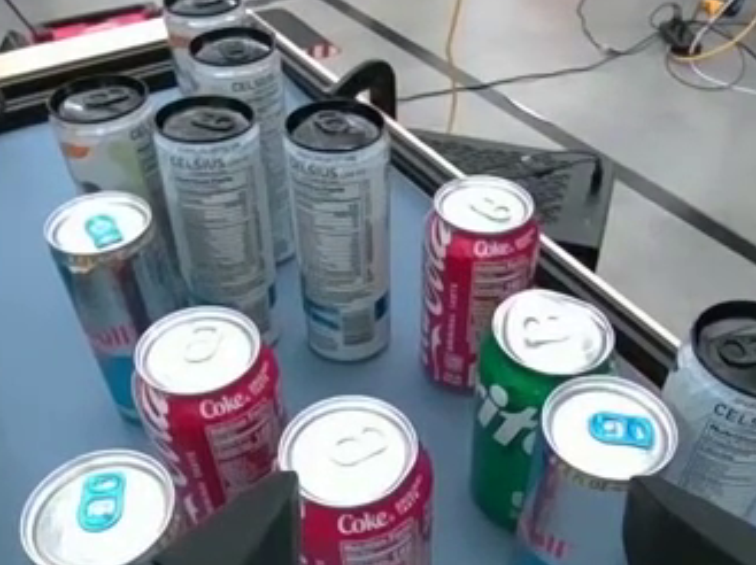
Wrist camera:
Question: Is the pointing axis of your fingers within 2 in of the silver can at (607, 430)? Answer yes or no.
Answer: No.

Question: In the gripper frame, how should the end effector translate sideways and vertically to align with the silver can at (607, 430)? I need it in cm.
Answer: 6.2 cm to the right / 6.2 cm down.

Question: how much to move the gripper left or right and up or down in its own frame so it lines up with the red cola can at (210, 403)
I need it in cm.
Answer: 9.8 cm to the left / 6.3 cm down.

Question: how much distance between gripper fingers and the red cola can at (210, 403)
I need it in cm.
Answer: Around 22.5 cm.

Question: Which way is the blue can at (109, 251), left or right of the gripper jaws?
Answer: Left.

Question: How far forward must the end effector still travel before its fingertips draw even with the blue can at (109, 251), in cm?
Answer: Around 26.0 cm.

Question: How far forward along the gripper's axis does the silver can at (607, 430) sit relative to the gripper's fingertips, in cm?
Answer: Around 16.4 cm.

